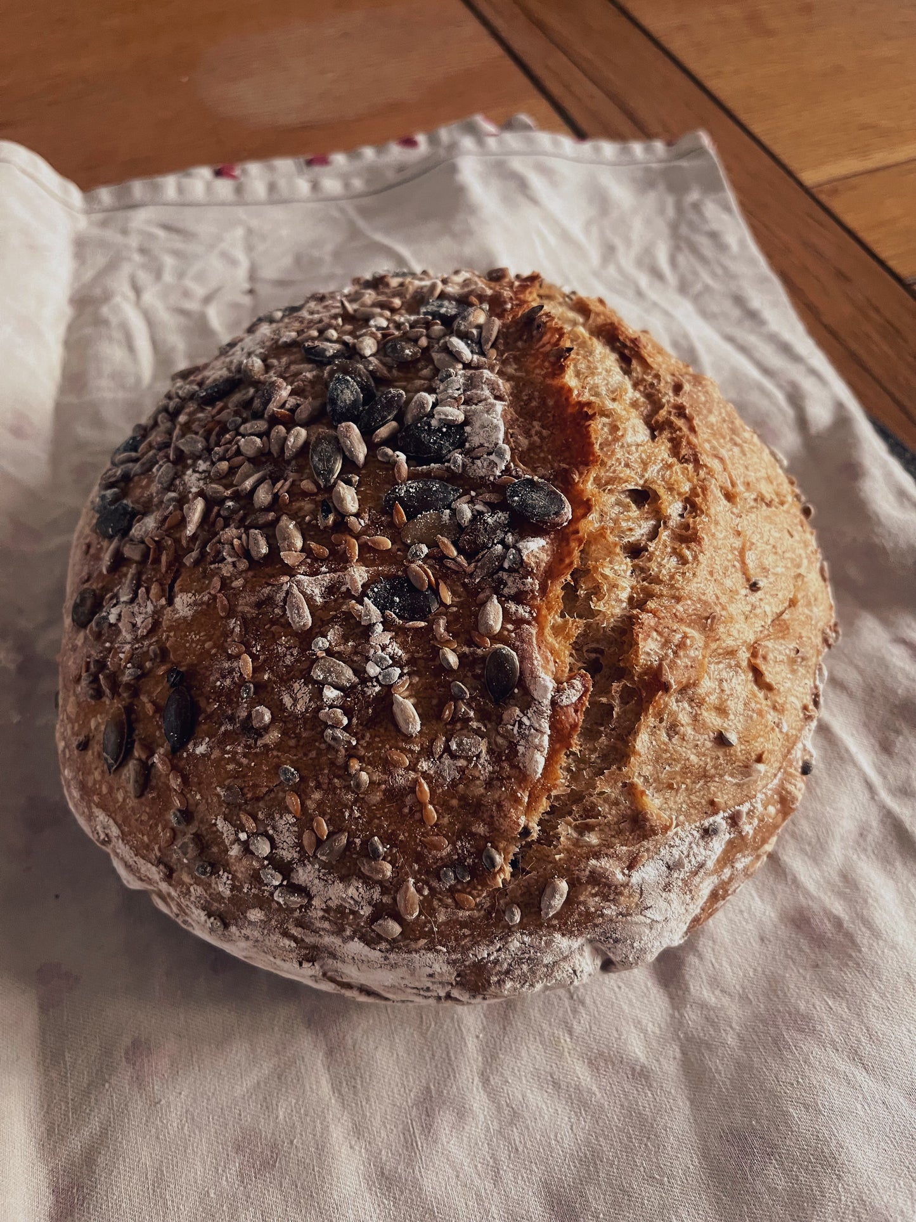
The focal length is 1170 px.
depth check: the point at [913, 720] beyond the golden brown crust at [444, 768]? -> Yes.
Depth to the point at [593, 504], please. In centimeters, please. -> The point at [593, 504] sits about 28.0 cm away.
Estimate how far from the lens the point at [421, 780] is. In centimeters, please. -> About 26.5 cm from the camera.
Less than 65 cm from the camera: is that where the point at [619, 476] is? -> Yes.
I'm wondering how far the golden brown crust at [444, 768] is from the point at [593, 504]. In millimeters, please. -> Around 72 mm, point to point.
